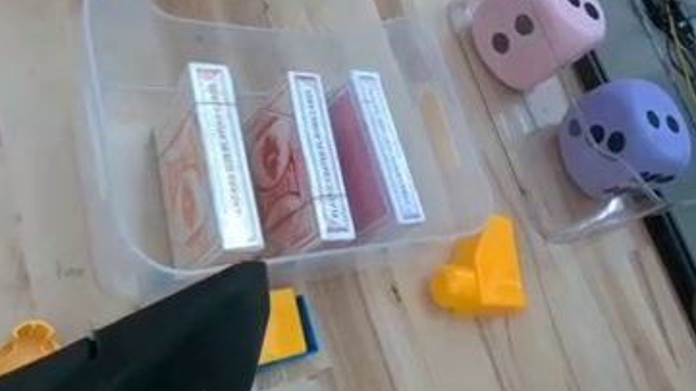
Which of the spot at (68, 195) and the spot at (492, 274) is at the greater distance from the camera? Tell me briefly. Answer: It's the spot at (492, 274).
The spot at (648, 170) — depth? Tell me briefly. Answer: The camera is 0.471 metres from the spot at (648, 170).
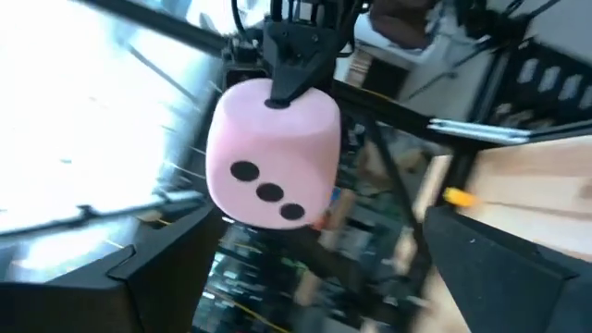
Which of the spot at (467, 81) and the pink die at (271, 152) is at the greater distance from the camera? Tell me briefly. Answer: It's the spot at (467, 81).
The spot at (178, 81) — depth? Tell me briefly. Answer: The camera is 3.749 metres from the spot at (178, 81).
